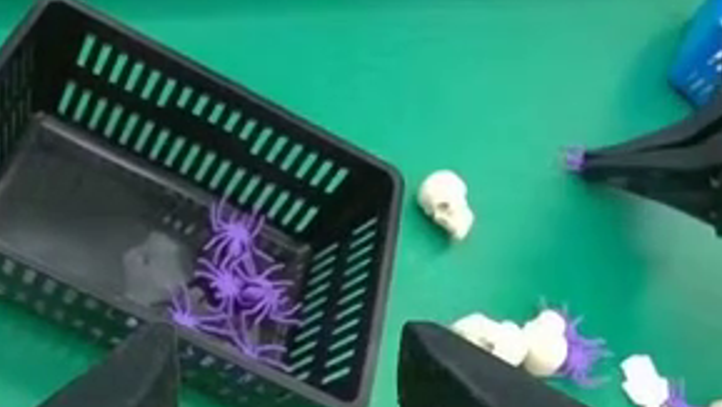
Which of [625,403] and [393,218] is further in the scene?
[625,403]

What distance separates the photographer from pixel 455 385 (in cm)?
8.9

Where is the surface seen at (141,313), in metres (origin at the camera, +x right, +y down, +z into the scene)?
(-0.070, 0.035, 0.248)

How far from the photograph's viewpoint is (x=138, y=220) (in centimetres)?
32.0

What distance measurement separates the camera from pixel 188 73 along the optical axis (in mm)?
302

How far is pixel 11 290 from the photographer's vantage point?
257 millimetres

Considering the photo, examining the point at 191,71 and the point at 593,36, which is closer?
the point at 191,71

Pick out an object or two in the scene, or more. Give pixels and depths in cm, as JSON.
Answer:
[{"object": "black bin", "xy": [153, 220], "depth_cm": 32.4}]

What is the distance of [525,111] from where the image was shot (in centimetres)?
51.3

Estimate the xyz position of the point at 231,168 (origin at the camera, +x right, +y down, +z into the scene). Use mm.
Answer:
(-54, -14, 330)

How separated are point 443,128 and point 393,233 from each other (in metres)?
0.16

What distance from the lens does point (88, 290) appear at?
24.1cm

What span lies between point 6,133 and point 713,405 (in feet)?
1.18

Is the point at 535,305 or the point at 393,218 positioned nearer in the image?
the point at 393,218

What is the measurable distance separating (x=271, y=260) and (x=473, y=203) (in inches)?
5.55

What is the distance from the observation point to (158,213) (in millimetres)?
328

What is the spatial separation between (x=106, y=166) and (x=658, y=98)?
42.0 cm

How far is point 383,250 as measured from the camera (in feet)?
1.00
